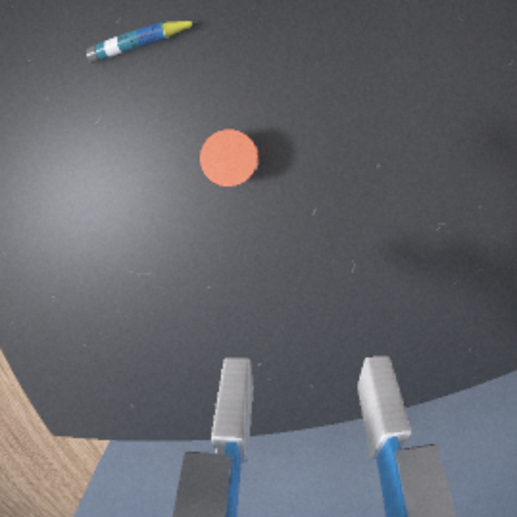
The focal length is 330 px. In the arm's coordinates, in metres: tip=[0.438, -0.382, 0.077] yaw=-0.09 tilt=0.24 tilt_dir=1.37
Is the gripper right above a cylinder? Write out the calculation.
Cylinder: pixel (229, 158)
Going straight down, the gripper lands at: (288, 255)
Error right in the image ~ -0.039 m
Error up in the image ~ 0.076 m
Image right, in the arm's axes = (cos(yaw), sin(yaw)) = (cos(-0.09), sin(-0.09)) = (0.996, -0.090)
Image up, in the arm's axes = (-sin(yaw), cos(yaw)) = (0.090, 0.996)
Move = error right * image right + error up * image up = -0.039 * (0.996, -0.090) + 0.076 * (0.090, 0.996) = (-0.032, 0.079) m
New position = tip + move = (0.438, -0.382) + (-0.032, 0.079) = (0.406, -0.303) m
Distance to move = sqrt((-0.032)**2 + 0.079**2) = 0.085 m
Lined up (within 0.02 m)? 0.085 >= 0.02, so no
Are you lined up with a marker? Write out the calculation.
Marker: pixel (135, 39)
Going straight down, the gripper lands at: (288, 255)
Error right in the image ~ -0.113 m
Error up in the image ~ 0.175 m
Image right, in the arm's axes = (cos(yaw), sin(yaw)) = (cos(-0.09), sin(-0.09)) = (0.996, -0.090)
Image up, in the arm's axes = (-sin(yaw), cos(yaw)) = (0.090, 0.996)
Move = error right * image right + error up * image up = -0.113 * (0.996, -0.090) + 0.175 * (0.090, 0.996) = (-0.097, 0.184) m
New position = tip + move = (0.438, -0.382) + (-0.097, 0.184) = (0.341, -0.198) m
Distance to move = sqrt((-0.097)**2 + 0.184**2) = 0.208 m
Lined up (within 0.02 m)? 0.208 >= 0.02, so no
